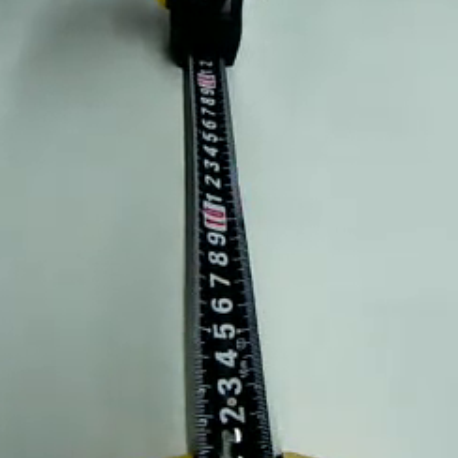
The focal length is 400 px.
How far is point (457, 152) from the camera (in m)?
0.215
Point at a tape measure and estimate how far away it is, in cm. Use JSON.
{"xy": [233, 449], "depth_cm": 11.6}
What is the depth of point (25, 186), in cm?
17.6
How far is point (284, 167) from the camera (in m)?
0.193
